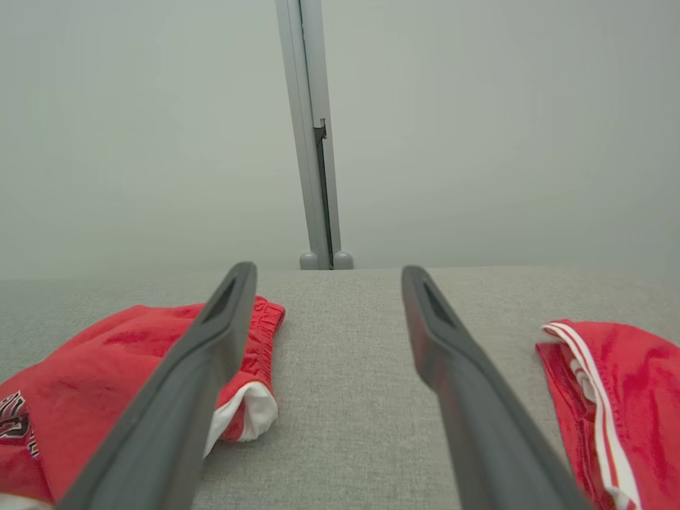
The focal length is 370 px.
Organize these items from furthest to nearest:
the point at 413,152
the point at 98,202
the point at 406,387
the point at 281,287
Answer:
the point at 98,202 > the point at 413,152 > the point at 281,287 > the point at 406,387

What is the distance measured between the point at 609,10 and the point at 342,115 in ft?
1.34

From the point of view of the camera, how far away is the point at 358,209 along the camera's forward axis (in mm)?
705

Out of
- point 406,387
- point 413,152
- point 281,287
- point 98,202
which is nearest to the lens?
point 406,387

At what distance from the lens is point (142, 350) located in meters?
0.22

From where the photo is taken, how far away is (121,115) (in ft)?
2.20

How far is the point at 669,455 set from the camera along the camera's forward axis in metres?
0.19

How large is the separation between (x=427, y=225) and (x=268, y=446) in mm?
540

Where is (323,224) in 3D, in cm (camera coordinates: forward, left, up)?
(73.3, 3.4, 6.2)

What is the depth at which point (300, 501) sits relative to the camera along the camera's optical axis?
0.21m

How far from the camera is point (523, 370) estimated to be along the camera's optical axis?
0.28 m

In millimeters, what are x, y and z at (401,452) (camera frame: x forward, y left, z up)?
(229, -38, -122)

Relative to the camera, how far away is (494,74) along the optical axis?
0.57 metres

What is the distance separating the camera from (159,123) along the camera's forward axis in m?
0.67

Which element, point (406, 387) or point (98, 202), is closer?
point (406, 387)

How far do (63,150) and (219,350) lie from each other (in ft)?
2.82

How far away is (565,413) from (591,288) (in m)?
0.20

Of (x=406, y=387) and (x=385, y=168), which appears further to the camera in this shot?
(x=385, y=168)

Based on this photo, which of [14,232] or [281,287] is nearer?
[281,287]

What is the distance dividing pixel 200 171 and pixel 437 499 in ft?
2.18

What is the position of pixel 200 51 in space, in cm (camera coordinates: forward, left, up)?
(60.2, 23.0, 33.8)

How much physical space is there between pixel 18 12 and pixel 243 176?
1.558 ft

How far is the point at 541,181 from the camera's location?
24.99 inches
